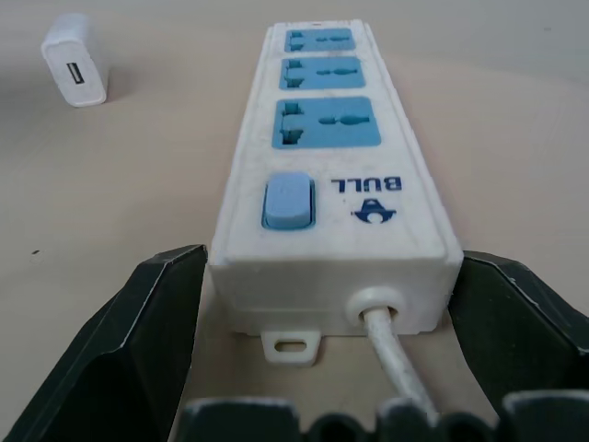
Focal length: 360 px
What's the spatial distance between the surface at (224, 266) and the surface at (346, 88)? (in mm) 87
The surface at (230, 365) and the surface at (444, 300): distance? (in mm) 58
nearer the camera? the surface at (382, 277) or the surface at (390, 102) surface at (382, 277)
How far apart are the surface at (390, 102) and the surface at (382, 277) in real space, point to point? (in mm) 72
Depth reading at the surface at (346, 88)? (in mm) 133
